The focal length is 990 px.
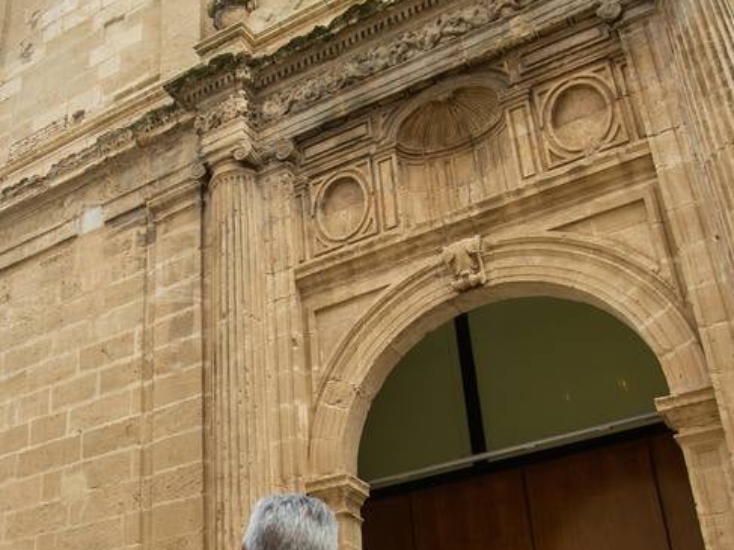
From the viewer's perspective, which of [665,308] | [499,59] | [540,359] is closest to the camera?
[665,308]

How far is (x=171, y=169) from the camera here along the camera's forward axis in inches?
339

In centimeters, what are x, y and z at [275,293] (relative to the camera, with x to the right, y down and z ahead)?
(-74, 15, 762)

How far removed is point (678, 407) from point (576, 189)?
170 cm

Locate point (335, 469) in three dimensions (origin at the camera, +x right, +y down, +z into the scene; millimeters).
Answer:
(-238, 1348, 6774)

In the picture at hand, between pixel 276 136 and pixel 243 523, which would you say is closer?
pixel 243 523

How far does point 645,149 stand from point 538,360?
2.71 m

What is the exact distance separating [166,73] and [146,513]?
4.31 meters

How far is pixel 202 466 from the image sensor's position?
7030 mm

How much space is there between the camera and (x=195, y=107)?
8596mm

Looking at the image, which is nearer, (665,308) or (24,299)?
(665,308)

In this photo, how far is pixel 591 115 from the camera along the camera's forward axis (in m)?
7.12

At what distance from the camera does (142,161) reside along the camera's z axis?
8.89m

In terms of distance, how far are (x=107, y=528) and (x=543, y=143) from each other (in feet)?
13.8

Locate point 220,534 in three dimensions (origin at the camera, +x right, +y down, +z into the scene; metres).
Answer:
(-1.02, 1.80, 6.63)

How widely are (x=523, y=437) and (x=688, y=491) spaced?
1.42 meters

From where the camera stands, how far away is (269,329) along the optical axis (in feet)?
24.3

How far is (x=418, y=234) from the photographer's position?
287 inches

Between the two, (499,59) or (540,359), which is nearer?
(499,59)

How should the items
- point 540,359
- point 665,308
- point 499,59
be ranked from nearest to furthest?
1. point 665,308
2. point 499,59
3. point 540,359

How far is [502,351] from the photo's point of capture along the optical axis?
8.98 m

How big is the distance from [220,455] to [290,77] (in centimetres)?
329

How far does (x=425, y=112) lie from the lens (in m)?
7.80
